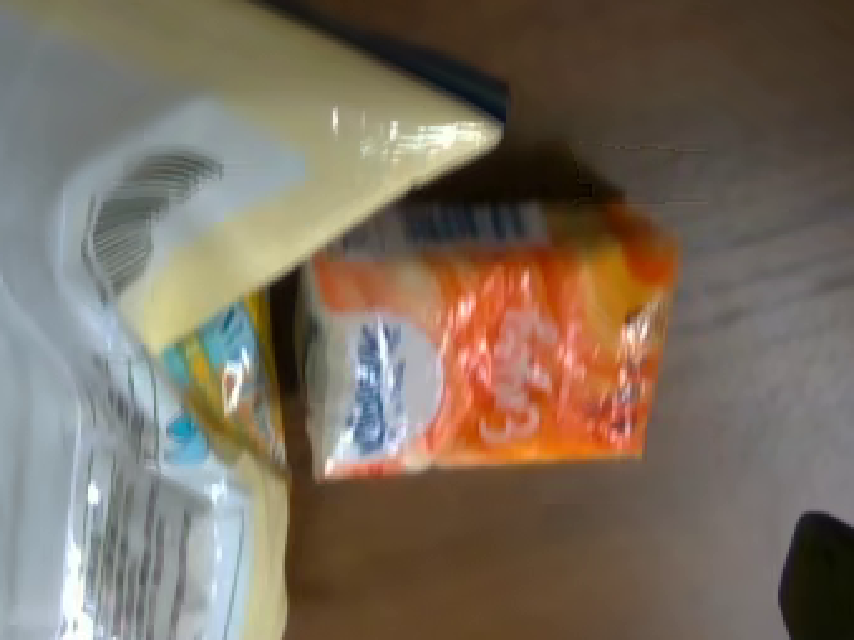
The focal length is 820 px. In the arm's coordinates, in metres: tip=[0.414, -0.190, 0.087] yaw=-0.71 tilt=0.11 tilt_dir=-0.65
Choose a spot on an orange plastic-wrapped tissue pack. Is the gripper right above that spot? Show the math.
Orange plastic-wrapped tissue pack: pixel (482, 308)
Spot straight below the gripper: (343, 301)
Error right in the picture: about 0.027 m
Error up in the picture: about -0.003 m
Picture right, in the arm's axes = (cos(yaw), sin(yaw)) = (cos(-0.71), sin(-0.71)) = (0.758, -0.652)
Picture up, in the arm's axes = (-sin(yaw), cos(yaw)) = (0.652, 0.758)
Move = error right * picture right + error up * picture up = 0.027 * (0.758, -0.652) + (-0.003) * (0.652, 0.758) = (0.019, -0.020) m
New position = tip + move = (0.414, -0.190) + (0.019, -0.020) = (0.433, -0.210) m
Distance to move = sqrt(0.019^2 + (-0.020)^2) = 0.028 m
Lined up (within 0.02 m)? 0.028 >= 0.02, so no
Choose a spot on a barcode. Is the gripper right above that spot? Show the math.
Barcode: pixel (170, 175)
Spot straight below the gripper: (343, 301)
Error right in the picture: about -0.025 m
Error up in the picture: about 0.035 m
Picture right, in the arm's axes = (cos(yaw), sin(yaw)) = (cos(-0.71), sin(-0.71)) = (0.758, -0.652)
Picture up, in the arm's axes = (-sin(yaw), cos(yaw)) = (0.652, 0.758)
Move = error right * picture right + error up * picture up = -0.025 * (0.758, -0.652) + 0.035 * (0.652, 0.758) = (0.004, 0.043) m
New position = tip + move = (0.414, -0.190) + (0.004, 0.043) = (0.418, -0.147) m
Distance to move = sqrt(0.004^2 + 0.043^2) = 0.043 m
Lined up (within 0.02 m)? 0.043 >= 0.02, so no
